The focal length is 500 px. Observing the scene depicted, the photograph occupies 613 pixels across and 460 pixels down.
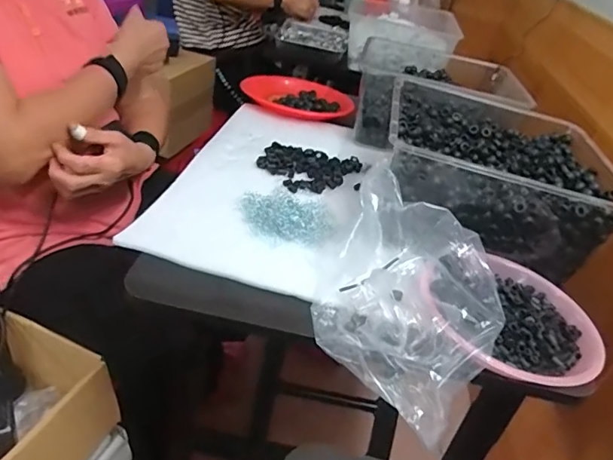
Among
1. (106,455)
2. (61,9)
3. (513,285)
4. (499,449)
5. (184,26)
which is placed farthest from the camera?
(184,26)

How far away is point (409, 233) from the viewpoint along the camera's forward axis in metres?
0.589

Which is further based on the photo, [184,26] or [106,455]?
[184,26]

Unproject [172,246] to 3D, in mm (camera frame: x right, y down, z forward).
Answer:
(-152, 19, 567)

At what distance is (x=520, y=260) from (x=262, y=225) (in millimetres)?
324

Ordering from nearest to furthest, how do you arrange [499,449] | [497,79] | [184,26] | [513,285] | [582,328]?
[582,328] < [513,285] < [499,449] < [497,79] < [184,26]

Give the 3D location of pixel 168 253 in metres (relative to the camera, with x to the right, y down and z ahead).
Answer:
(-0.154, 0.026, 0.559)

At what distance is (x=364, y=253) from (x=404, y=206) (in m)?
0.071

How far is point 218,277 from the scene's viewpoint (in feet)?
1.805

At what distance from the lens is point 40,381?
0.680 metres

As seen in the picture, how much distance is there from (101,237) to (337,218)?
0.409 m

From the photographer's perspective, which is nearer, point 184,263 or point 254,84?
point 184,263

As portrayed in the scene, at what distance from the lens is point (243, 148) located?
807mm

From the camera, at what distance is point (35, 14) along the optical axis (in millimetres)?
746

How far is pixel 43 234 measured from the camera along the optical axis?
30.23 inches

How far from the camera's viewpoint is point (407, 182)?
1.930 ft

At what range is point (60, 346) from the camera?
25.60 inches

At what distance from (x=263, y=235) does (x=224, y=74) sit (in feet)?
3.752

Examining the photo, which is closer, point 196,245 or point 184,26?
point 196,245

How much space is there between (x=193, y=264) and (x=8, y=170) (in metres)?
0.302

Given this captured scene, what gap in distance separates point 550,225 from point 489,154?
169 mm

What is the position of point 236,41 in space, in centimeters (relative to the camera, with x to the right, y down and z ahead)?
(-22.2, -59.9, 159.8)

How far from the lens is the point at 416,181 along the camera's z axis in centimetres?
58.9
